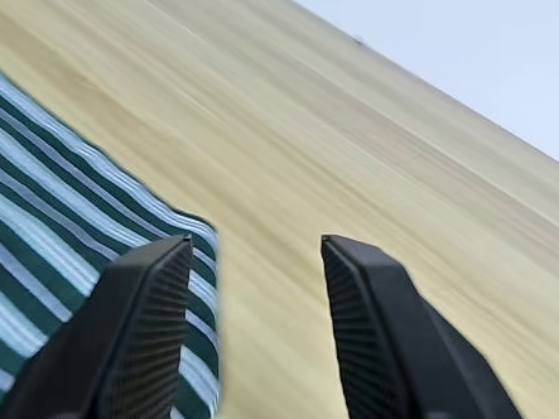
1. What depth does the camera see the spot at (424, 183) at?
404 mm
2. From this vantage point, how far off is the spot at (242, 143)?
332 mm
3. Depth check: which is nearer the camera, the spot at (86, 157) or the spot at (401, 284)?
The spot at (401, 284)
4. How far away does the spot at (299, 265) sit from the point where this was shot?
258 mm
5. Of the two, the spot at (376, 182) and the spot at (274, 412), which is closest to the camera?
The spot at (274, 412)
